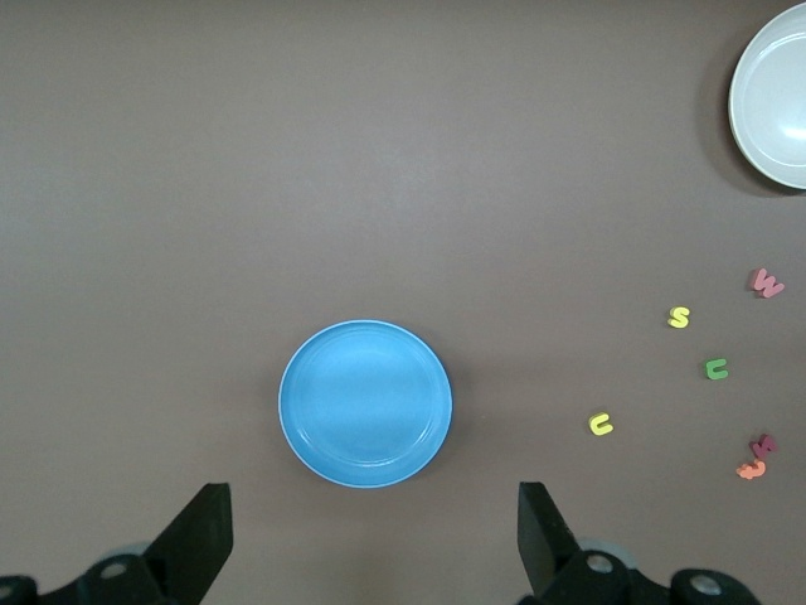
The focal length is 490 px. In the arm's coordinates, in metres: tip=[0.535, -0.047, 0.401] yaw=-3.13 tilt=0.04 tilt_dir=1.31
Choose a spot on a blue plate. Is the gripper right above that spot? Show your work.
Blue plate: at (365, 390)
Going straight down, the gripper lands at: (402, 316)
Error right in the picture ~ -0.044 m
Error up in the picture ~ -0.085 m
Picture right, in the arm's axes = (cos(yaw), sin(yaw)) = (cos(-3.13), sin(-3.13)) = (-1.000, -0.012)
Picture up, in the arm's axes = (-sin(yaw), cos(yaw)) = (0.012, -1.000)
Move = error right * picture right + error up * picture up = -0.044 * (-1.000, -0.012) + (-0.085) * (0.012, -1.000) = (0.043, 0.086) m
Goal = tip + move = (0.535, -0.047) + (0.043, 0.086) = (0.578, 0.039) m
Length of the move = sqrt(0.043**2 + 0.086**2) = 0.096 m
Lined up (within 0.02 m)? 0.096 >= 0.02, so no
